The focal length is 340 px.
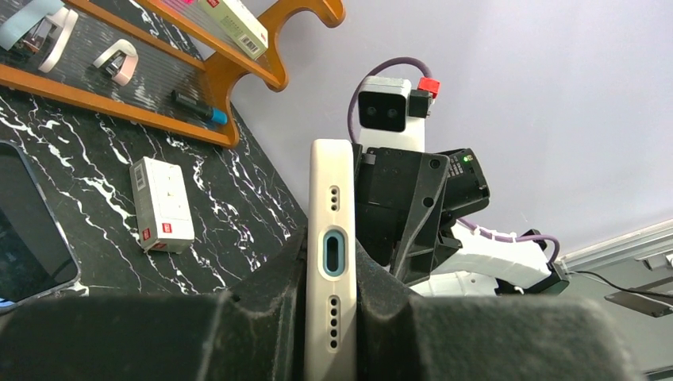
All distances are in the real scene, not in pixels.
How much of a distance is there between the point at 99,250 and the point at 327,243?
366 millimetres

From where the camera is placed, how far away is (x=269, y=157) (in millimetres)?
784

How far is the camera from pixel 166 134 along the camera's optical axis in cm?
52.5

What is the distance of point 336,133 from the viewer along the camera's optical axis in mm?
759

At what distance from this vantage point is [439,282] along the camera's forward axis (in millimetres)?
546

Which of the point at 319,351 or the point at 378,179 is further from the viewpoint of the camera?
the point at 378,179

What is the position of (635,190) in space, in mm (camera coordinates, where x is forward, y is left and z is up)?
(680, -613, 7)

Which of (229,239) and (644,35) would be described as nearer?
(229,239)

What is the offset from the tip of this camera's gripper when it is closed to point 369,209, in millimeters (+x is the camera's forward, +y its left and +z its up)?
(135, -35, 4)

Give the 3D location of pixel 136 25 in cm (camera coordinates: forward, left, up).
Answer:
(57.6, 33.0, 28.7)

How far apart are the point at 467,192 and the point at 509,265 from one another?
18.8 centimetres

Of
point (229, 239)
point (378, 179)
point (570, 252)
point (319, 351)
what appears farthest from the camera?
point (570, 252)

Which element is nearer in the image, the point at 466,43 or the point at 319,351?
the point at 319,351

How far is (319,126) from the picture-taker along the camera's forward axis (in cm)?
76.1

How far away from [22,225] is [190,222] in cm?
16.7

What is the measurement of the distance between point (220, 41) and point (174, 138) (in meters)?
0.170

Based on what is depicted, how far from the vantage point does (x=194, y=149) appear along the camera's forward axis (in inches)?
22.38

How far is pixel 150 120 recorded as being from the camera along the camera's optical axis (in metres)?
0.477

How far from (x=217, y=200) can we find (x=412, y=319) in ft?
1.837

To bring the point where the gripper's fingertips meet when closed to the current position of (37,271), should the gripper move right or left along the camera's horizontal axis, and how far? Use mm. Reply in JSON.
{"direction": "left", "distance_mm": 255}

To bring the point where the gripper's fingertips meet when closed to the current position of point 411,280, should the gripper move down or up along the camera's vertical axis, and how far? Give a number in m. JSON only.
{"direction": "down", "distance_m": 0.050}

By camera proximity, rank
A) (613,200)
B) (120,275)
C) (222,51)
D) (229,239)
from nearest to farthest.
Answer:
(120,275), (222,51), (229,239), (613,200)

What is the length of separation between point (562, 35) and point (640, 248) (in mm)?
468

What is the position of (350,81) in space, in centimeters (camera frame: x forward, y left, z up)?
(71.2, -4.2, 23.3)

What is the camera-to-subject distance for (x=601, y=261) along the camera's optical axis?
725mm

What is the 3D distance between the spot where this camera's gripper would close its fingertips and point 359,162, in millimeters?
145

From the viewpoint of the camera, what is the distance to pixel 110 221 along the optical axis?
1.264ft
